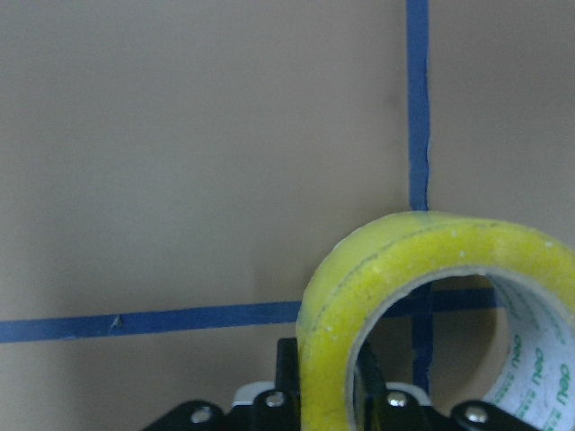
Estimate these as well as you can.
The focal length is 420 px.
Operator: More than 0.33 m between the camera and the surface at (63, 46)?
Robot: No
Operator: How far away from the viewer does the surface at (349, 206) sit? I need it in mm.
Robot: ~203 mm
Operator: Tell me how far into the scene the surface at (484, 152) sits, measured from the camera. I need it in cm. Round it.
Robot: ~20 cm
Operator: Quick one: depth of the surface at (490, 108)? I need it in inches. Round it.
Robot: ~8 in
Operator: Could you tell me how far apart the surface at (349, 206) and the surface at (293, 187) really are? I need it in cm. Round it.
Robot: ~3 cm
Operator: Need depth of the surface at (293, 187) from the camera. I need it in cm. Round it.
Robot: ~20 cm
